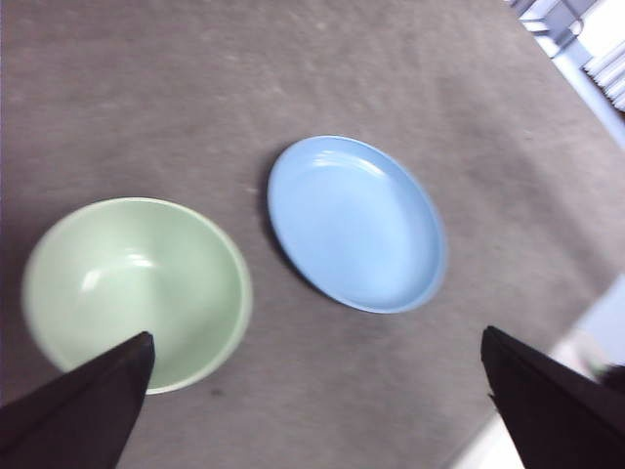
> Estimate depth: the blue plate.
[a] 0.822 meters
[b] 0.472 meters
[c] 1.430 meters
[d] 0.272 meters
[b]
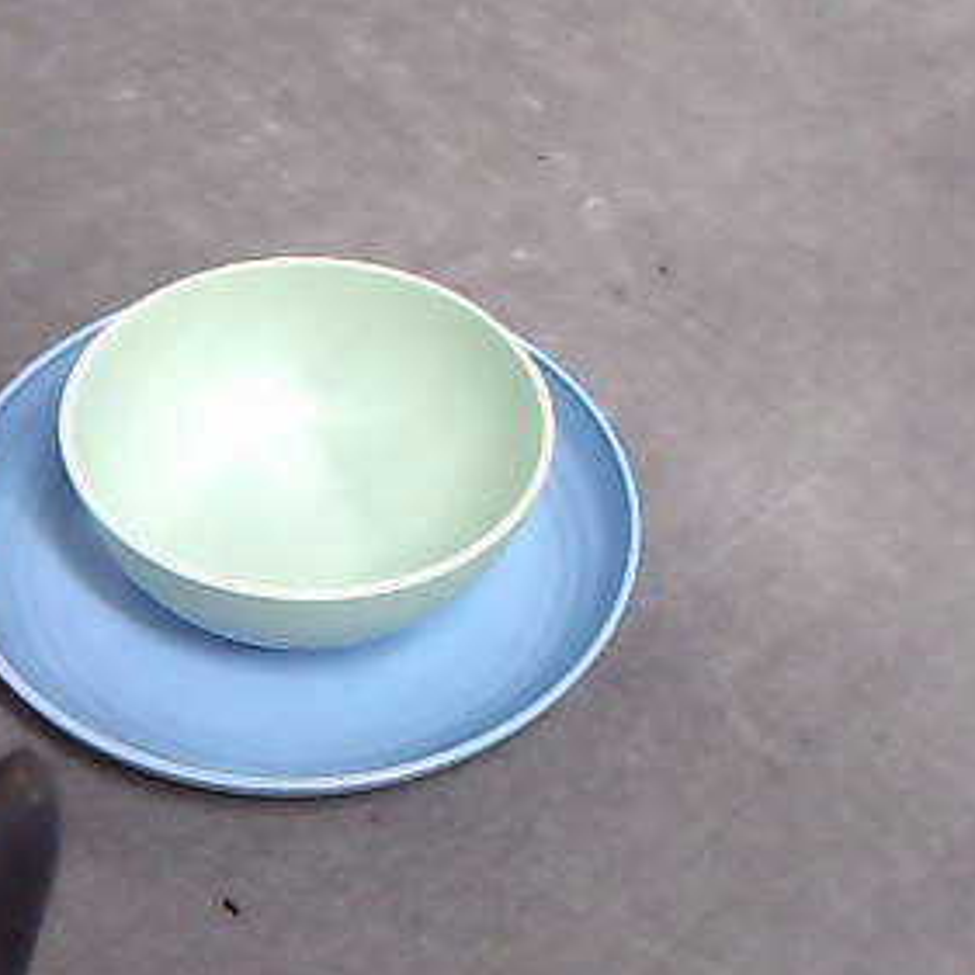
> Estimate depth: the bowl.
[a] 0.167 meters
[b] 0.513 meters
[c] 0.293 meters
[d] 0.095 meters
[b]
